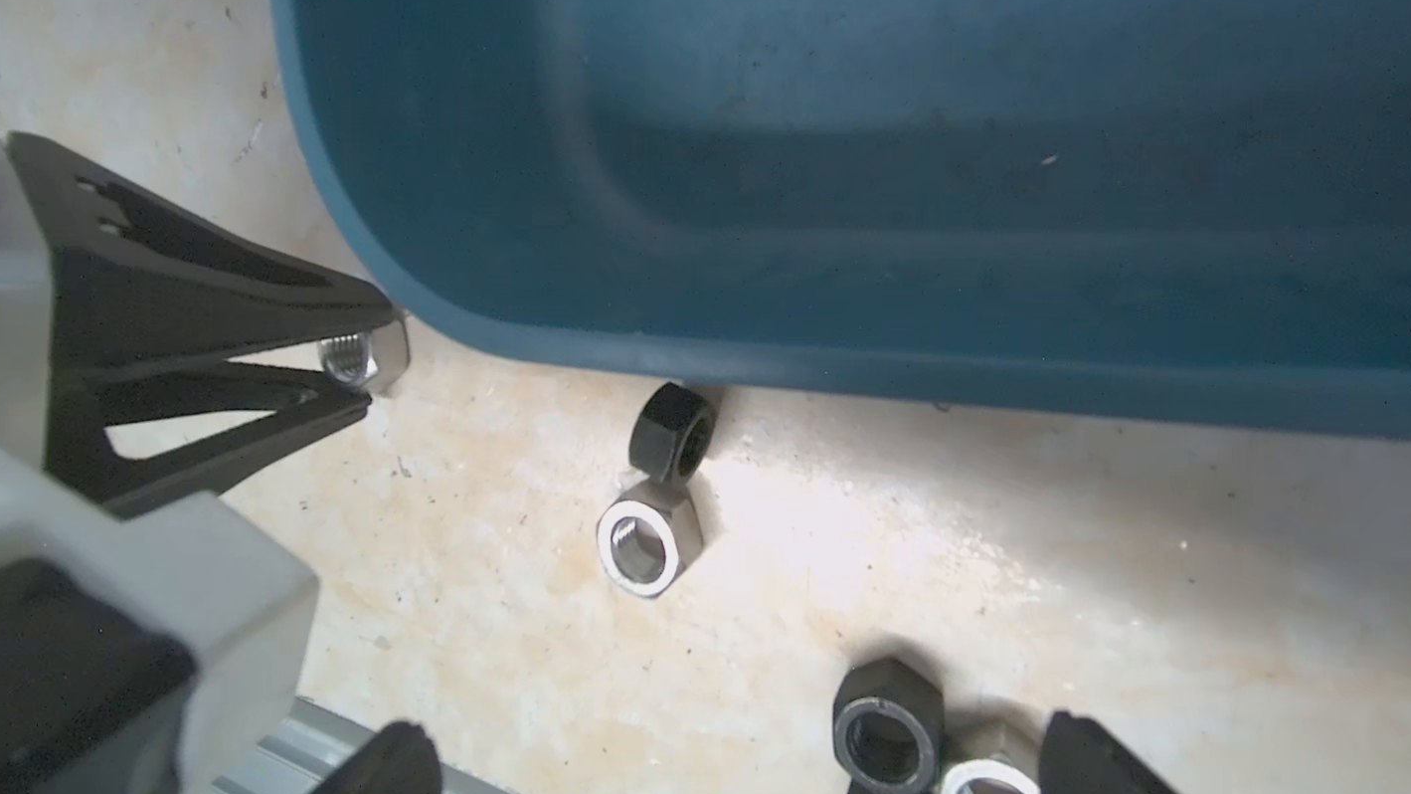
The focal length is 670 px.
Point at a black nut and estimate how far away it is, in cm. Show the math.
Location: (884, 699)
Opposite edges: (833, 724), (941, 731)
Span in the image = sqrt((941 - 833)^2 + (731 - 724)^2) = 108 px
Physical span ≈ 2.4 cm
Distance from the camera = focal length * physical span / span in the image = 670 * 2.4 / 108 = 14.9 cm
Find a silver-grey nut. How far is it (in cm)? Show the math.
Location: (651, 529)
Opposite edges: (608, 576), (689, 498)
Span in the image = sqrt((689 - 608)^2 + (576 - 498)^2) = 112 px
Physical span ≈ 2.9 cm
Distance from the camera = focal length * physical span / span in the image = 670 * 2.9 / 112 = 17.3 cm
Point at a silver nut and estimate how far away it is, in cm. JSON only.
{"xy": [367, 359], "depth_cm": 20.0}
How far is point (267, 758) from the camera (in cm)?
26.3
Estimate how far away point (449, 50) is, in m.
0.14
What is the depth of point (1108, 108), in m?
0.12
